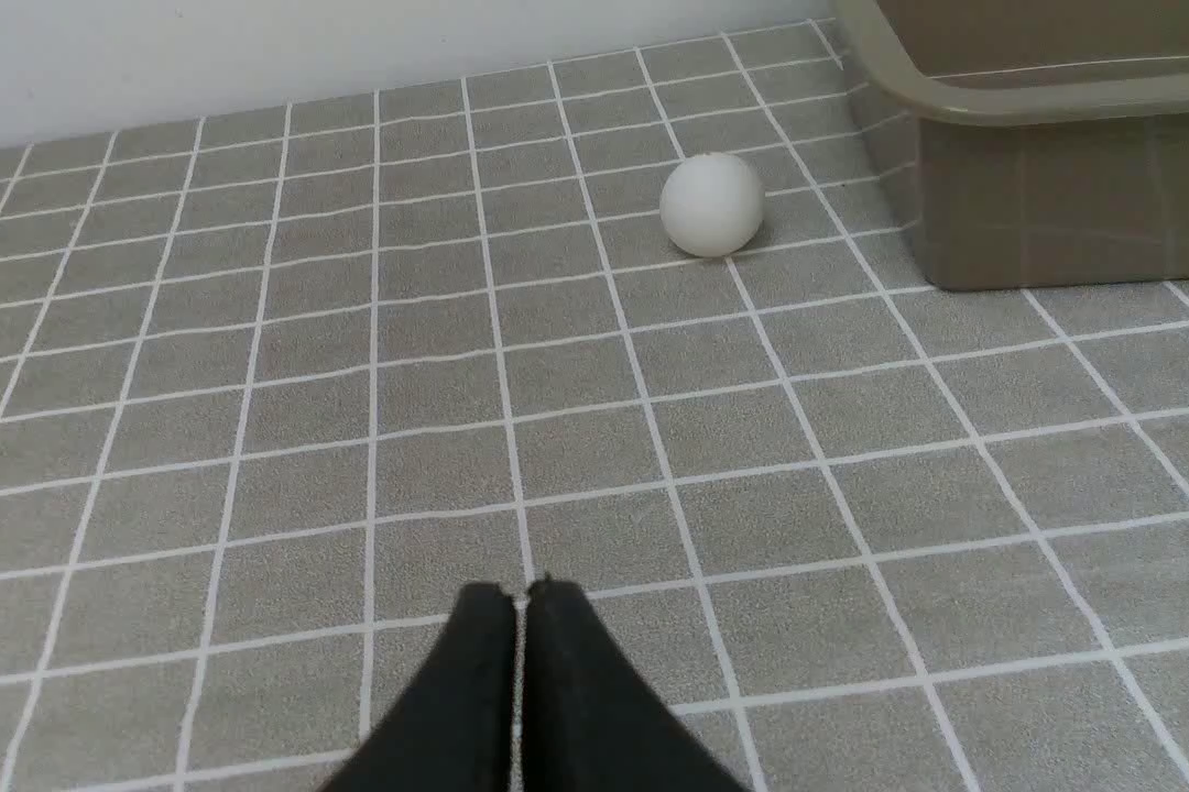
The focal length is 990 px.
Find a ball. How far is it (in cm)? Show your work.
Location: (715, 196)
Edge pixels: (711, 153), (711, 256)
Size in pixels = 256 − 153 = 103 px
Actual size ≈ 4.0 cm
Depth = focal length × actual size ÷ size in pixels = 990 × 4.0 ÷ 103 = 38.4 cm
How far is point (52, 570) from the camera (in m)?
0.32
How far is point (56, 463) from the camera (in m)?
0.35
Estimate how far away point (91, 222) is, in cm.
47.8
